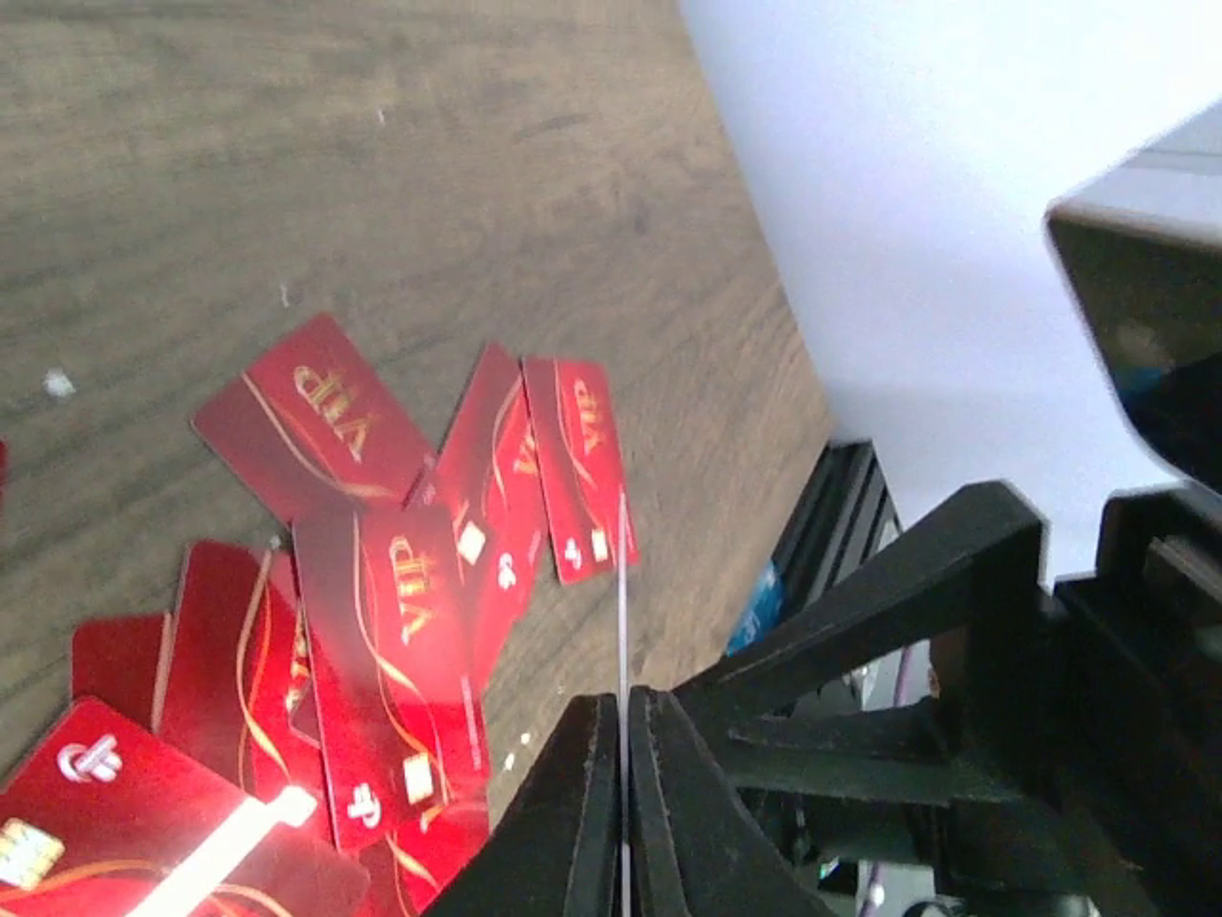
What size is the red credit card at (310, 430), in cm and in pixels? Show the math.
Physical size ≈ 4.8 cm
Edges: (256, 363), (368, 503)
Size in pixels = √((368 - 256)² + (503 - 363)²) = 179 px
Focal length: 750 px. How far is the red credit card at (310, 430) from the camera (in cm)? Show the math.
Depth = focal length · physical size / size in pixels = 750 · 4.8 / 179 = 20.1 cm
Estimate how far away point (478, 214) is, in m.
0.28
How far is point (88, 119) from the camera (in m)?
0.17
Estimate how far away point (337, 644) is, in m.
0.20
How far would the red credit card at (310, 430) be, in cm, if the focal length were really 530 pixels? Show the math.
Depth = focal length · physical size / size in pixels = 530 · 4.8 / 179 = 14.2 cm
